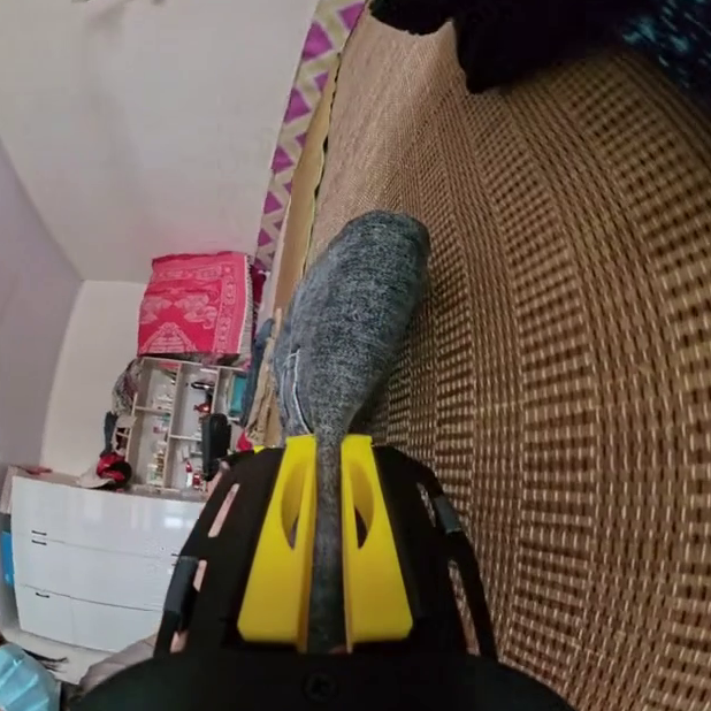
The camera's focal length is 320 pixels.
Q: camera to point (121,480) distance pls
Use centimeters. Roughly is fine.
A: Approx. 211 centimeters
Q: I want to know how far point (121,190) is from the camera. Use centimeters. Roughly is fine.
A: Approx. 192 centimeters
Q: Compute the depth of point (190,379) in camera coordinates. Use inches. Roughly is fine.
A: Approx. 111 inches
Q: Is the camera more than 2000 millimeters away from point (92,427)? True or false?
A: True
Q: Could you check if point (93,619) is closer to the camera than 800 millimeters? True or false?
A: False
